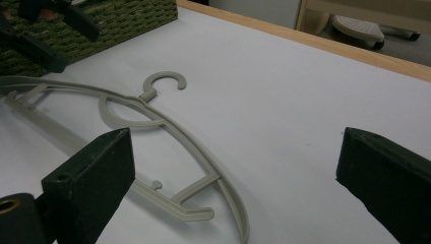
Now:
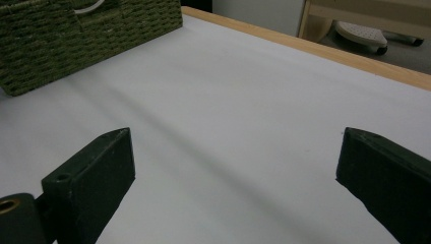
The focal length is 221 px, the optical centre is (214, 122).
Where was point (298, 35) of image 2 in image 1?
[295, 27]
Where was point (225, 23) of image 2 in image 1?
[221, 16]
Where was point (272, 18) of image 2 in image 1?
[269, 12]
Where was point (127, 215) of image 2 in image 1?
[121, 214]
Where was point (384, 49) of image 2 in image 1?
[381, 43]
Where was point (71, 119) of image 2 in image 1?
[62, 114]
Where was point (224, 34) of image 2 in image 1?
[220, 26]
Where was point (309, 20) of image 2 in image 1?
[306, 14]
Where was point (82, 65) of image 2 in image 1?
[74, 58]
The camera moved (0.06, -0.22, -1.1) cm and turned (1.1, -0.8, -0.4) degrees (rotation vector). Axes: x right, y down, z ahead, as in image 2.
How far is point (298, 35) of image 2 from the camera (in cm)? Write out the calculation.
In image 1: (295, 27)
Lens distortion: small
Corrected for the turn = (295, 27) rotated by (-1.1, 0.8, 0.4) degrees = (298, 32)
Disparity in y = 32 - 35 = -3 px, too small to triangulate
Depth by eye ≈ 142.5 cm
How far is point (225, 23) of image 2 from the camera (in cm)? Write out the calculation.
In image 1: (221, 16)
Lens distortion: small
Corrected for the turn = (221, 16) rotated by (-1.1, 0.8, 0.4) degrees = (225, 21)
Disparity in y = 21 - 23 = -2 px, too small to triangulate
Depth by eye ≈ 57.8 cm
